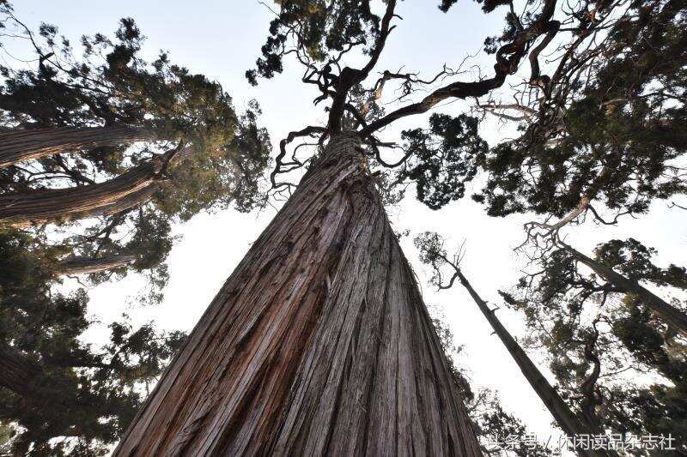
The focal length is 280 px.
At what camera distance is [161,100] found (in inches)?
239

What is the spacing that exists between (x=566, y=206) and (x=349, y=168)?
5546 mm

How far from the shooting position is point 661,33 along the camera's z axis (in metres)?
4.62

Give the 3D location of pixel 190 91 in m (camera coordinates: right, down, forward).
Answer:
(-3.28, -2.94, 5.97)

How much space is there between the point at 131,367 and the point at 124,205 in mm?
3969

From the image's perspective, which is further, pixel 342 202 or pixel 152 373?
pixel 152 373

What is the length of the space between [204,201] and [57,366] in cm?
487

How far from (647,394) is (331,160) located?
20.6 m

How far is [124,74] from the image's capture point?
235 inches

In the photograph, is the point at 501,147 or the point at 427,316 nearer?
the point at 427,316

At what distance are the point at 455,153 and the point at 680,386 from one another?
519 inches

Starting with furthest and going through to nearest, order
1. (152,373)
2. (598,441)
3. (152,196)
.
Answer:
(152,196) → (152,373) → (598,441)

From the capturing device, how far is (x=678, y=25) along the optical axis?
4.50 metres

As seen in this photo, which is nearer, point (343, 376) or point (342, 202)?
point (343, 376)

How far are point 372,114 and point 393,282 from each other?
759 cm

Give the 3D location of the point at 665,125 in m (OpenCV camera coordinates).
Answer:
(5.75, -1.84, 4.97)

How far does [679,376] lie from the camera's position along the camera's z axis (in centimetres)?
1021

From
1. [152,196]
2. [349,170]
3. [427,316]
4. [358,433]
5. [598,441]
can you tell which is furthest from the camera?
[152,196]

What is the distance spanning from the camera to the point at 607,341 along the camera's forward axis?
33.9 feet

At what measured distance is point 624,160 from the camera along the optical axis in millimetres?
5301

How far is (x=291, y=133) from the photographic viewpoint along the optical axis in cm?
523

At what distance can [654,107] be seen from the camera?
5.05 m

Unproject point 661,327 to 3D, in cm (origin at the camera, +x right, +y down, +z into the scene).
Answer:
(1127, 353, 988)
